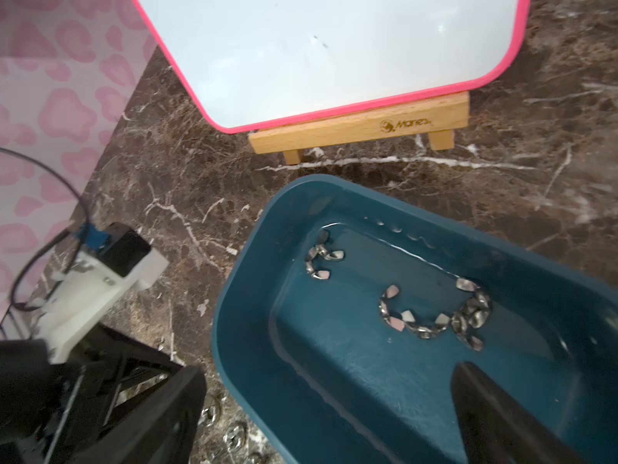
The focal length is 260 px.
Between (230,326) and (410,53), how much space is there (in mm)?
237

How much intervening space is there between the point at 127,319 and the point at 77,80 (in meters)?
0.455

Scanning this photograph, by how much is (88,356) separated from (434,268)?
0.835 ft

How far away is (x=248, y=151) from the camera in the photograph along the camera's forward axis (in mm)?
347

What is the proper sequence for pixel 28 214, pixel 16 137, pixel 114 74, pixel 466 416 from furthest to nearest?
pixel 114 74 > pixel 28 214 > pixel 16 137 > pixel 466 416

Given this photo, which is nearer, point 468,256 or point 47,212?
point 468,256

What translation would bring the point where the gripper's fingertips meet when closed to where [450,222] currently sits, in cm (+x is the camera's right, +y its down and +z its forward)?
(7.8, -5.6, 5.5)

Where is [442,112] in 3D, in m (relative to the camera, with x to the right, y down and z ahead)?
(0.095, -0.079, 0.179)

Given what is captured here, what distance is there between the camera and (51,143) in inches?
20.37

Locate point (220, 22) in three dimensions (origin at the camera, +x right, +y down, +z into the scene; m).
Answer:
(-0.069, -0.155, 0.211)

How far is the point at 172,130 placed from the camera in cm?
44.6

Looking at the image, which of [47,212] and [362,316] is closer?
[362,316]

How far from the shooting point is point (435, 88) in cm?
18.7

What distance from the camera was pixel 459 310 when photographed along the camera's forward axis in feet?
0.608

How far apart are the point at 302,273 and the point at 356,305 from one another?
6.1 cm

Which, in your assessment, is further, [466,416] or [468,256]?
[468,256]

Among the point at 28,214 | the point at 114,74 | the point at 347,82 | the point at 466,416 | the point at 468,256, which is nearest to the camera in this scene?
the point at 466,416

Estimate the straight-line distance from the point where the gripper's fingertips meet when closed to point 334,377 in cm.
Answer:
13.9

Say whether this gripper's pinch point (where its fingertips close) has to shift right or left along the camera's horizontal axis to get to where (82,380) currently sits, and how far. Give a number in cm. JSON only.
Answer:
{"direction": "left", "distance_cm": 14.8}

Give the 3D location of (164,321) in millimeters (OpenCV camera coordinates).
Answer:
(-179, 104, 334)

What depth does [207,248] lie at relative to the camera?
33.3 cm

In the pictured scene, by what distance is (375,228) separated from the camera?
231mm

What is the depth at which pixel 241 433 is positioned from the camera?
0.246 meters

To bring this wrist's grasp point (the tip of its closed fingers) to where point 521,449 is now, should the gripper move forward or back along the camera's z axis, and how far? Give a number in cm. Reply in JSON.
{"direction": "back", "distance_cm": 4.1}

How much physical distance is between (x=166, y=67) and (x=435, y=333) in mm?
612

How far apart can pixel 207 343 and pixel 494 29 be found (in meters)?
0.353

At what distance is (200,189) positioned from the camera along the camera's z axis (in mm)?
370
